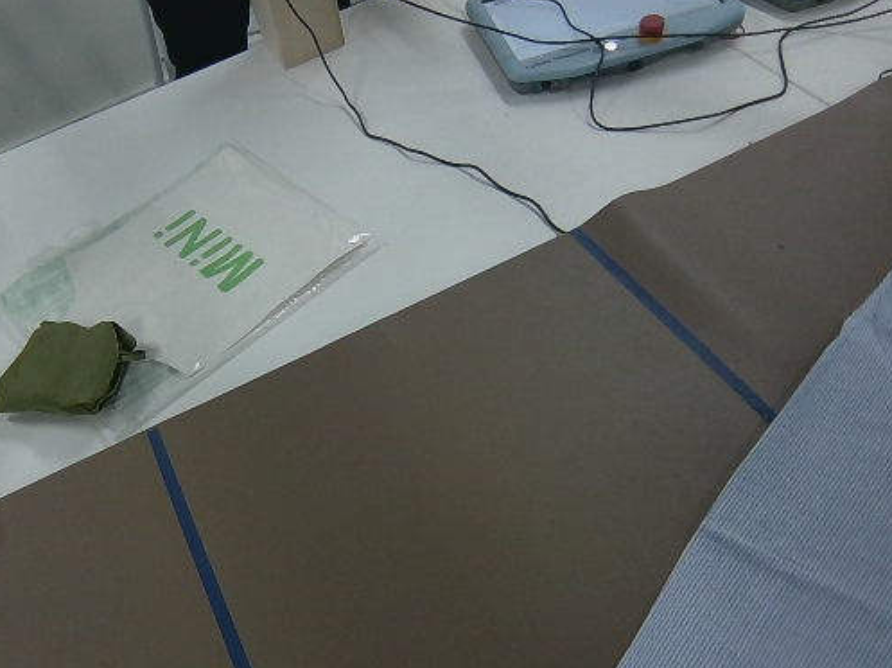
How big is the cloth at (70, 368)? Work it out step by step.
Physical size: about 12.5 cm
Endpoints: (8, 368), (126, 368)
Size in pixels = 126 - 8 = 118 px
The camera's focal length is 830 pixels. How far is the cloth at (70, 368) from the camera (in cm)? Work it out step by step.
Depth = focal length * physical size / size in pixels = 830 * 12.5 / 118 = 87.9 cm
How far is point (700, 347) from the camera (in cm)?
62.9
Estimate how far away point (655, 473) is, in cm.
57.4
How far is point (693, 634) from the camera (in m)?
0.503
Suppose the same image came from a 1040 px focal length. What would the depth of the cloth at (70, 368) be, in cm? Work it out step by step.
Depth = focal length * physical size / size in pixels = 1040 * 12.5 / 118 = 110.2 cm
